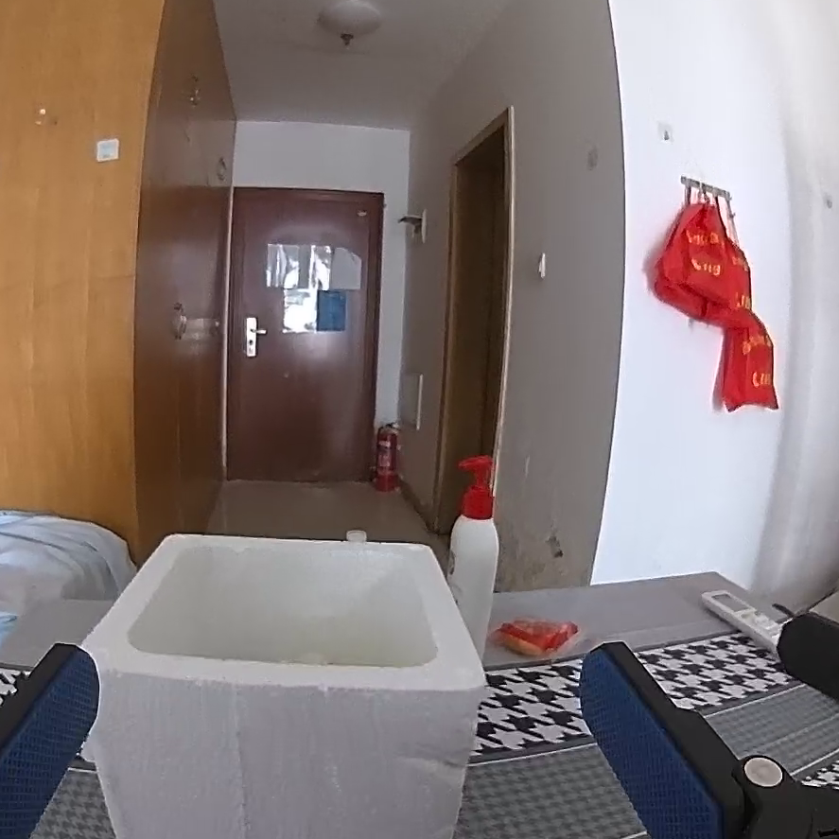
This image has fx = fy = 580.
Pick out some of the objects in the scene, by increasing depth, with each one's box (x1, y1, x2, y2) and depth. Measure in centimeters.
- white pump bottle: [448, 456, 498, 660]; 48.7 cm
- white remote control: [702, 590, 783, 652]; 51.9 cm
- red plastic packet: [491, 620, 580, 658]; 53.7 cm
- red bag: [653, 201, 751, 325]; 123.9 cm
- red bag: [721, 310, 779, 411]; 135.6 cm
- brown door: [433, 116, 511, 533]; 280.7 cm
- brown door: [227, 188, 383, 481]; 378.2 cm
- red fire extinguisher: [374, 424, 399, 493]; 392.2 cm

